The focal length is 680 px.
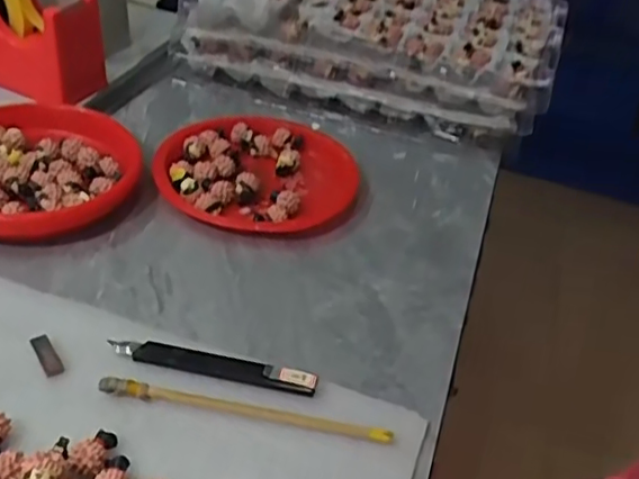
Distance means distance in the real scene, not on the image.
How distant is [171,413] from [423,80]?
19.22 inches

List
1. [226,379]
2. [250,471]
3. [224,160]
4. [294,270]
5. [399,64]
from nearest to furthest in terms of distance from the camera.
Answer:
1. [250,471]
2. [226,379]
3. [294,270]
4. [224,160]
5. [399,64]

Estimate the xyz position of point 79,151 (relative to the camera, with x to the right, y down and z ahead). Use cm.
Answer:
(-21.9, -8.1, 61.2)

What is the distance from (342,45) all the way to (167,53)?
0.217 metres

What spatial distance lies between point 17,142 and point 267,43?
1.057ft

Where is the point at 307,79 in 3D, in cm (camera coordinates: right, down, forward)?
(-1.4, -18.8, 79.9)

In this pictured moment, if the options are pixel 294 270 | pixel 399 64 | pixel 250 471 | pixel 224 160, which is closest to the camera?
pixel 250 471

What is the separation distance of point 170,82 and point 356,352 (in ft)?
1.560

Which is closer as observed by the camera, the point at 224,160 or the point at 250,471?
the point at 250,471

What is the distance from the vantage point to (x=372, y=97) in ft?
2.540

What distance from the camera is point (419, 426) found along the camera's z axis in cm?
43.5

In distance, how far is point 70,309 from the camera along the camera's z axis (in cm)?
48.4

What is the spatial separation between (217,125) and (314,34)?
0.187m

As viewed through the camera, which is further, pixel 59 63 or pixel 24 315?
pixel 59 63

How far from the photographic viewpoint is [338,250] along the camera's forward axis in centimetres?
57.5

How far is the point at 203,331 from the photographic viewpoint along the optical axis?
49.0 centimetres

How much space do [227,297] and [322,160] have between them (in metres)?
0.236

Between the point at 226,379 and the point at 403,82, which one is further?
the point at 403,82

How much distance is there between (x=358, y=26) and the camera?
79.4 centimetres

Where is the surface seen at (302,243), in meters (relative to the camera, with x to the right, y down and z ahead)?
(-0.015, 0.003, 0.573)

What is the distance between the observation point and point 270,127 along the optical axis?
73.5 cm

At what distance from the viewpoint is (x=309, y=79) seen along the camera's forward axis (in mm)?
798

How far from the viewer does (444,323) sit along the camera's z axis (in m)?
0.522
